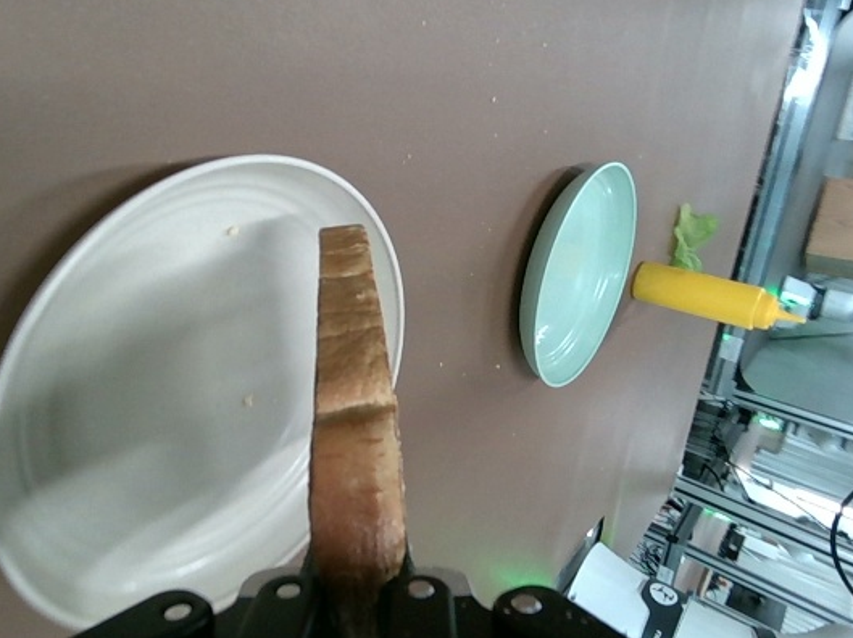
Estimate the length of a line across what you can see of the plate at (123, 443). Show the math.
Actual size ≈ 19.4 cm
Opposite edges: (61, 625), (305, 162)
Size in pixels = √((305 - 61)² + (625 - 162)²) = 523 px
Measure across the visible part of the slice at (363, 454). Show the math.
Actual size ≈ 1.7 cm
Opposite edges: (312, 454), (400, 454)
Size in pixels = 400 - 312 = 88 px
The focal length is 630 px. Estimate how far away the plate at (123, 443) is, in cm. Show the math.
Depth = focal length × actual size / size in pixels = 630 × 19.4 / 523 = 23.4 cm
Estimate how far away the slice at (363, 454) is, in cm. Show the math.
Depth = focal length × actual size / size in pixels = 630 × 1.7 / 88 = 12.2 cm
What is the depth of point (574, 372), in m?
0.586
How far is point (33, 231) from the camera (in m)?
0.199
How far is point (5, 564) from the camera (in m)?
0.196
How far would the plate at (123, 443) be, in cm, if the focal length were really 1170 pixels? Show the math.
Depth = focal length × actual size / size in pixels = 1170 × 19.4 / 523 = 43.4 cm
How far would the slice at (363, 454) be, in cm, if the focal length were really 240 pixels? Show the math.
Depth = focal length × actual size / size in pixels = 240 × 1.7 / 88 = 4.6 cm
